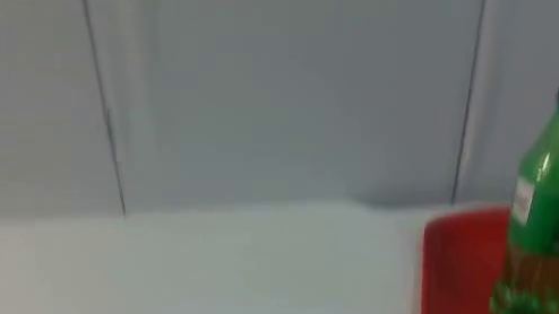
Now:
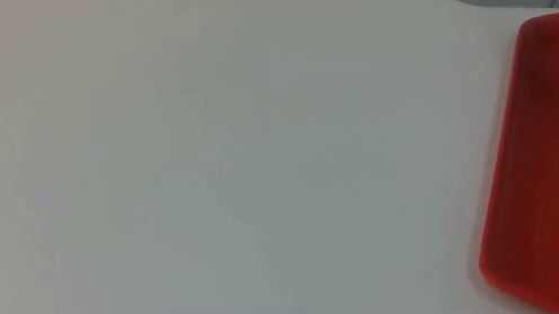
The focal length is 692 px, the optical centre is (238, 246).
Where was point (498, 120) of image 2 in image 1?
[417, 311]
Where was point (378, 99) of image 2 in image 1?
[308, 300]
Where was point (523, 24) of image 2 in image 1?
[428, 221]
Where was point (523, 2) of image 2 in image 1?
[425, 202]
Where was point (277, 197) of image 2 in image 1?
out of view
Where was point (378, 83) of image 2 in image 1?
[307, 284]
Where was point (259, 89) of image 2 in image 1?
[200, 300]
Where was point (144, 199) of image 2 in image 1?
out of view
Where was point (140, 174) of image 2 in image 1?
out of view
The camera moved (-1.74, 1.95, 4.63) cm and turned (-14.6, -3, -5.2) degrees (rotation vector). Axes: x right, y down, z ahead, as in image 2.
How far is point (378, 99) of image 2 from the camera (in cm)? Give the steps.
In image 1: (308, 300)
Lens distortion: small
Without the rotation = (308, 300) rotated by (14.6, 3, 5.2) degrees = (349, 130)
Disparity in y = 130 - 99 = 31 px
Pixels from centre = 130 - 246 = -116 px
Depth = (focal length × move down - pixels from centre × move ahead) / disparity = (692 × 1.95 - (-116) × 4.63) / 31 = (1349.4 - (-537.08)) / 31 = 1886.48 / 31 = 60.9 cm
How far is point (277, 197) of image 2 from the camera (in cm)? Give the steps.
In image 1: out of view, so can't triangulate
Depth by eye ≈ 54.0 cm
